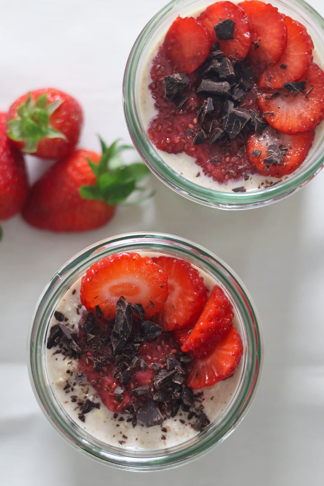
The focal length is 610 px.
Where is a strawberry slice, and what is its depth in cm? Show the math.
Position in the image: (124, 284)
Opposite edges: (81, 286), (166, 283)
Apparent size = √((166 − 81)² + (286 − 283)²) = 85 px
Actual size ≈ 3.2 cm
Distance = focal length × actual size ÷ apparent size = 610 × 3.2 ÷ 85 = 23.0 cm
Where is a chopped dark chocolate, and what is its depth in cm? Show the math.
Position in the image: (121, 325)
Opposite edges: (117, 354), (124, 298)
Apparent size = √((124 − 117)² + (354 − 298)²) = 56 px
Actual size ≈ 2.0 cm
Distance = focal length × actual size ÷ apparent size = 610 × 2.0 ÷ 56 = 21.8 cm
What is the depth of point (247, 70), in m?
0.23
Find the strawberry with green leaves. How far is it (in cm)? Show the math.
Position in the image: (83, 190)
Opposite edges: (25, 218), (141, 162)
Apparent size = √((141 − 25)² + (218 − 162)²) = 129 px
Actual size ≈ 5.5 cm
Distance = focal length × actual size ÷ apparent size = 610 × 5.5 ÷ 129 = 26.0 cm
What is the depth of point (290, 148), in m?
0.23
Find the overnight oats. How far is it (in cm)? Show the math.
Position in the image: (148, 353)
Opposite edges: (33, 378), (257, 323)
Apparent size = √((257 − 33)² + (378 − 323)²) = 231 px
Actual size ≈ 8.7 cm
Distance = focal length × actual size ÷ apparent size = 610 × 8.7 ÷ 231 = 23.0 cm
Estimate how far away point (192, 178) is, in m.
0.23
